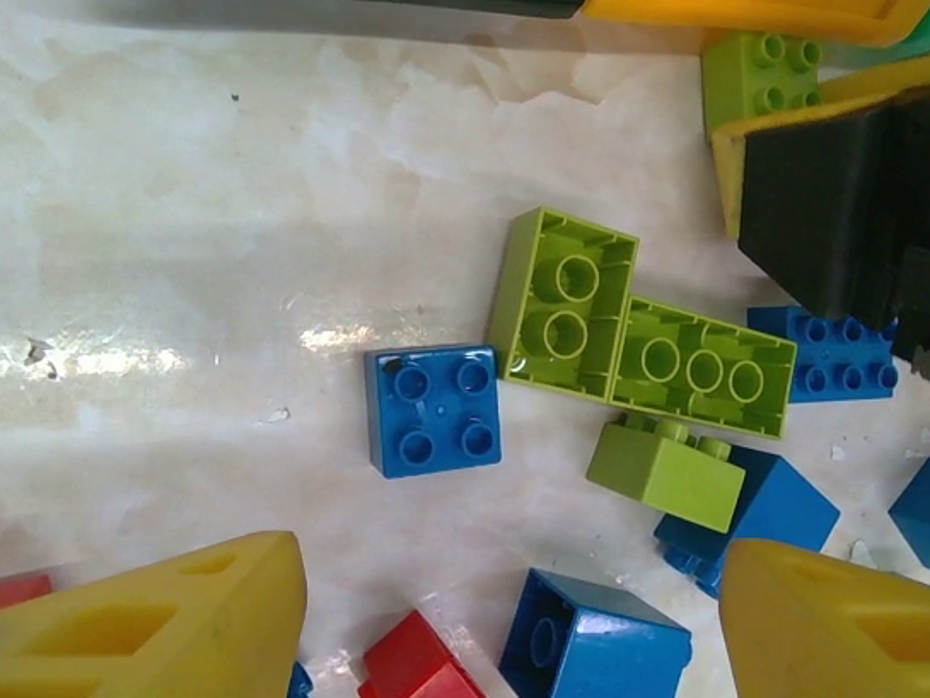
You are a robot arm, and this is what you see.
- What's the fingertip-to-target distance if the target is the blue brick? (Unit: millimeters) No need to be exact. Spell it out.
- one hundred thirty-two millimetres
